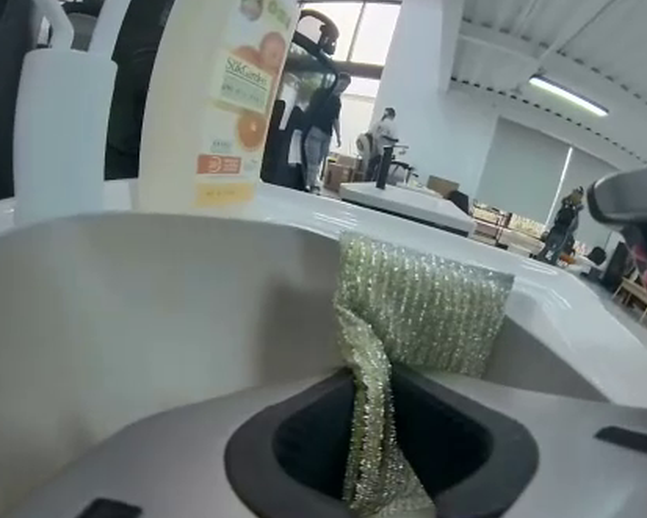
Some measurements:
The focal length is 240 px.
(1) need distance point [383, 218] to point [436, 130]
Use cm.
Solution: 463.3
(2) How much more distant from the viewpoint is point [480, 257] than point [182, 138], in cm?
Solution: 6.6
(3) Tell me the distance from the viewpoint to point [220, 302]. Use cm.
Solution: 12.3
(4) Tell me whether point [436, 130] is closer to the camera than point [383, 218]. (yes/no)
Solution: No
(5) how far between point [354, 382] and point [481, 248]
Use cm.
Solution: 22.4
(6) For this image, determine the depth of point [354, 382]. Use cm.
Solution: 9.4
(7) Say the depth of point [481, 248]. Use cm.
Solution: 22.9
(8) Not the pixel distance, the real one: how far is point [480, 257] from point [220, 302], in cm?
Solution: 23.8
